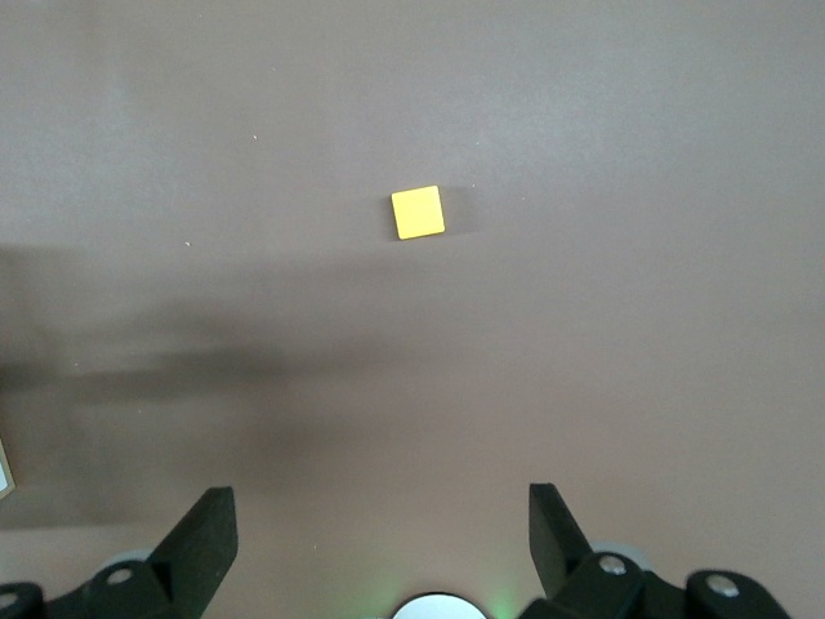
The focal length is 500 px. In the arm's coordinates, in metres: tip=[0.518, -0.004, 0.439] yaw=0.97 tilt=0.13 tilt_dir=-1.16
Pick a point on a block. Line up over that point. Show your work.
Block: pixel (419, 218)
Going straight down, the gripper lands at: (428, 277)
Error right in the picture ≈ -0.008 m
Error up in the picture ≈ 0.071 m
Picture right, in the arm's axes = (cos(yaw), sin(yaw)) = (cos(0.97), sin(0.97)) = (0.565, 0.825)
Picture up, in the arm's axes = (-sin(yaw), cos(yaw)) = (-0.825, 0.565)
Move = error right × picture right + error up × picture up = -0.008 × (0.565, 0.825) + 0.071 × (-0.825, 0.565) = (-0.063, 0.034) m
Target = tip + move = (0.518, -0.004) + (-0.063, 0.034) = (0.455, 0.030) m
Distance to move = √((-0.063)² + 0.034²) = 0.072 m
Lined up before the move (within 0.02 m)? 0.072 ≥ 0.02, so no
